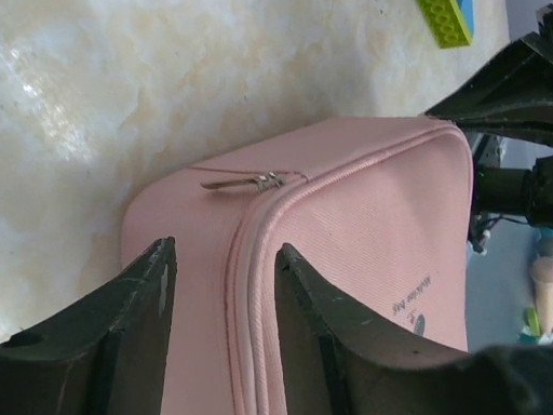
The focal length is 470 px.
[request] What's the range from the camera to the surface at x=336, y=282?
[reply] About 22.3 centimetres.
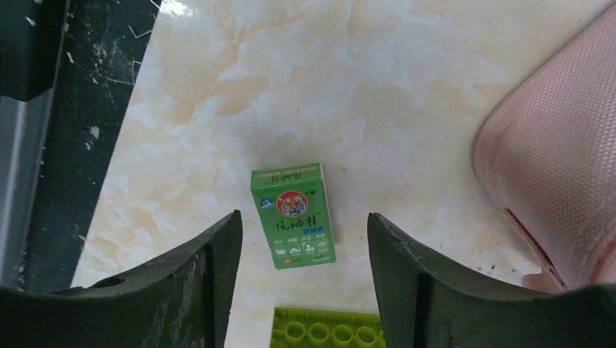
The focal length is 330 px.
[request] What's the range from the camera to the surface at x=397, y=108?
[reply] About 15.1 centimetres.
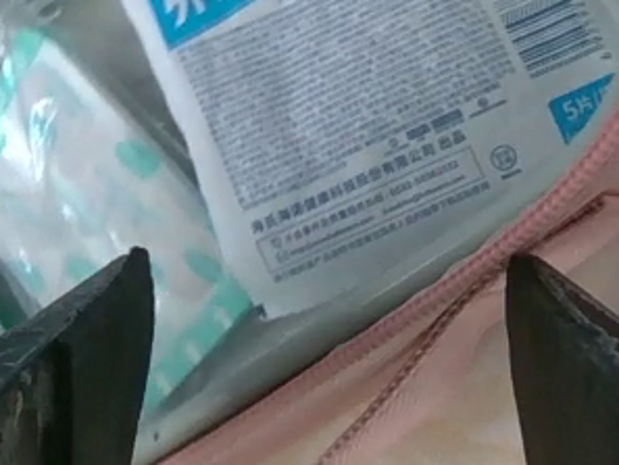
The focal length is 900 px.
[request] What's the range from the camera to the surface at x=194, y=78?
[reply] About 18.7 centimetres.
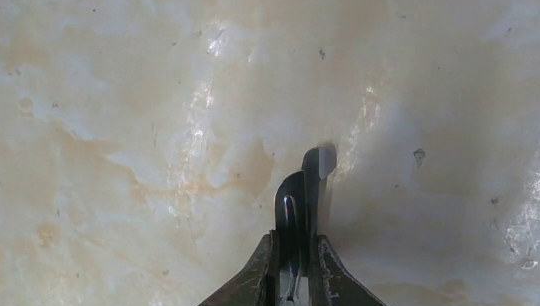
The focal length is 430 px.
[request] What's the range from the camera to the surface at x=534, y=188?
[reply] About 11.8 centimetres.
